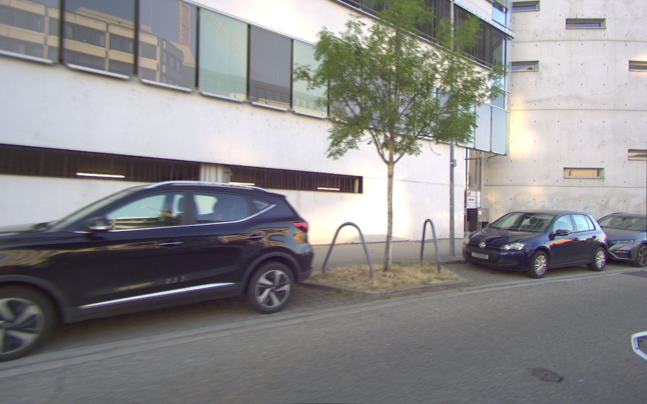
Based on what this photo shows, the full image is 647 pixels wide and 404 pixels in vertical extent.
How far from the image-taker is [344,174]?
12.5 metres

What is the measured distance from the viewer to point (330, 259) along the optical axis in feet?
25.3

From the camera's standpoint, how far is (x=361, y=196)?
1194 cm

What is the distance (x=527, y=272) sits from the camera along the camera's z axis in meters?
7.41

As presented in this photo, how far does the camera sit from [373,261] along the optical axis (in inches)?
279

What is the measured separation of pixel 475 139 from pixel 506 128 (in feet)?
12.7

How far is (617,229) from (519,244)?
4.82 meters

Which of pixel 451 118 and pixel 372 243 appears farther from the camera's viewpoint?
pixel 372 243

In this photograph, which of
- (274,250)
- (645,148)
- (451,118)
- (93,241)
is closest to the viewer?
(93,241)

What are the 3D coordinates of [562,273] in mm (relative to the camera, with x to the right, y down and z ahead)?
(5354, 1509, 7506)

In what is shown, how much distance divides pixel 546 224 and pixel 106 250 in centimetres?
851

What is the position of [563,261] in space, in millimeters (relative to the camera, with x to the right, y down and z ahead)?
(5576, 1282, 7795)

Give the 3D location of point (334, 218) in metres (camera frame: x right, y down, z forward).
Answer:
(0.30, 0.47, 11.28)

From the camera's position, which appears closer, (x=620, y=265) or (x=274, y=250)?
(x=274, y=250)

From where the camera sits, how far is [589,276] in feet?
24.4

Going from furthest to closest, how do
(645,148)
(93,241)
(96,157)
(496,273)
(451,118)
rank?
1. (645,148)
2. (96,157)
3. (496,273)
4. (451,118)
5. (93,241)

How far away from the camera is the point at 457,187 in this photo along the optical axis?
594 inches

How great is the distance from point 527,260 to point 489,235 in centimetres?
89

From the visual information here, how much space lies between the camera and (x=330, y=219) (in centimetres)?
1117

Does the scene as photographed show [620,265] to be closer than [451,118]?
No

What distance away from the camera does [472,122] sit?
6628 millimetres

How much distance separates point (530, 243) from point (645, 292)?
1937 millimetres

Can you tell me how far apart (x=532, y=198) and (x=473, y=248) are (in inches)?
517
